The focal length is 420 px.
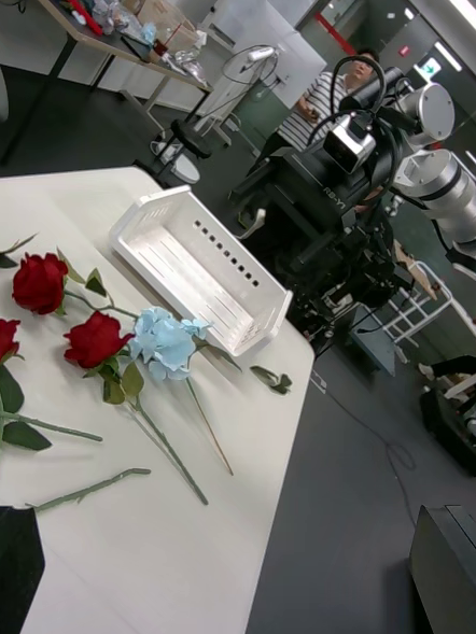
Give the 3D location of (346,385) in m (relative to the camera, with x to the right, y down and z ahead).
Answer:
(0.810, 0.516, 3.197)

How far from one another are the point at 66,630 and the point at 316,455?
207.0 cm

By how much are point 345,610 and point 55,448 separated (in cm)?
177.1

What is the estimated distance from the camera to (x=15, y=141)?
1.926 m

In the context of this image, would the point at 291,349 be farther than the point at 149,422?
Yes

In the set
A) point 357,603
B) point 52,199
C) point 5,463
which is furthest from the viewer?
point 357,603

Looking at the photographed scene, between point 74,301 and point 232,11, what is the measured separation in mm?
3893

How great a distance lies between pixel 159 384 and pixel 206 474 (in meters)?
0.155

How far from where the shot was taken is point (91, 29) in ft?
6.007

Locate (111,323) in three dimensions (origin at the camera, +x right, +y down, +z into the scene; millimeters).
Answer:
(-178, 9, 592)

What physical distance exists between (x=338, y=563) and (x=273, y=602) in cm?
49.0

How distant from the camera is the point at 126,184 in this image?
1.049 m

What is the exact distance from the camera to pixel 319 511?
6.706 feet

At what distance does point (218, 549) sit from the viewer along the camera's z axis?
560mm

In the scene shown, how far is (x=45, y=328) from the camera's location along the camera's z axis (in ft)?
1.927

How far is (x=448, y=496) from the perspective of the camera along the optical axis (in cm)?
318.7

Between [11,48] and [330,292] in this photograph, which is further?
[11,48]

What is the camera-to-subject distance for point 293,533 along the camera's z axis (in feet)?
6.028

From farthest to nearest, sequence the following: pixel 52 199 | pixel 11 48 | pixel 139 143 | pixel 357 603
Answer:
pixel 139 143
pixel 11 48
pixel 357 603
pixel 52 199

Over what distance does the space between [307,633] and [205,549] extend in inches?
53.62

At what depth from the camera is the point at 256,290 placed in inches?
40.55

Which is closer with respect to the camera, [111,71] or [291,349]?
[291,349]

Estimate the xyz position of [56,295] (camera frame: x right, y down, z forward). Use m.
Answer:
(-0.248, -0.030, 0.569)
